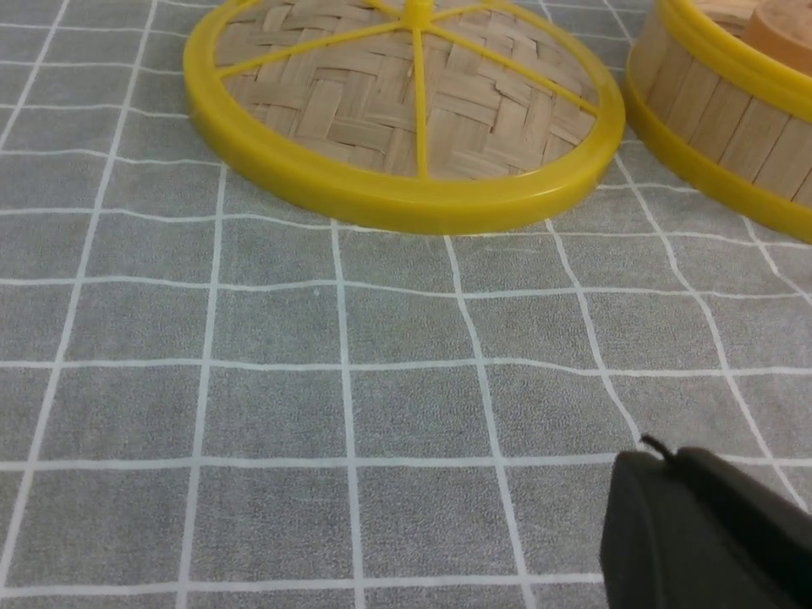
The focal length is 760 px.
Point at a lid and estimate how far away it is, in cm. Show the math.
Position in the image: (403, 102)
Opposite edges: (191, 117), (624, 117)
Apparent size = 624 - 191 = 433 px
Actual size ≈ 21.2 cm
Depth = focal length × actual size / apparent size = 760 × 21.2 / 433 = 37.2 cm
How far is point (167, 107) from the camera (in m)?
0.371
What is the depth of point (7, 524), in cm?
21.6
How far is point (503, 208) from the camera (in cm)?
32.6
